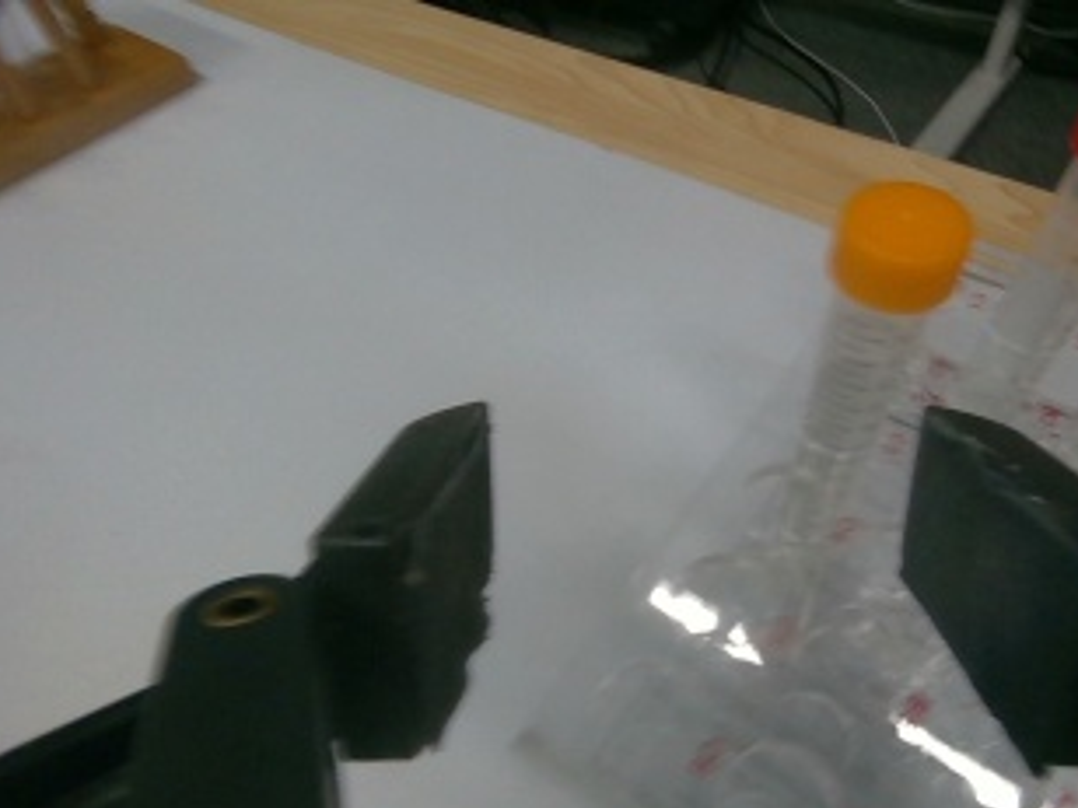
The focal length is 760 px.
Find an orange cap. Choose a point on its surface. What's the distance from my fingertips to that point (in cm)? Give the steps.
Where the fingertips would meet: at (685, 463), depth ≈ 11.2 cm
Orange cap: at (901, 243), depth ≈ 11.6 cm
Forward = object depth − fingertip depth = 11.6 − 11.2 = 0.4 cm
Right of the fingertips ≈ 3.3 cm
Down from the fingertips ≈ -3.3 cm
Distance = √(forward² + right² + down²) = √(0.4² + 3.3² + (-3.3)²) = 4.7 cm
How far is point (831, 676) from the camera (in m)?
0.13
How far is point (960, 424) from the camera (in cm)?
9.1
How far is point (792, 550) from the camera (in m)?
0.14
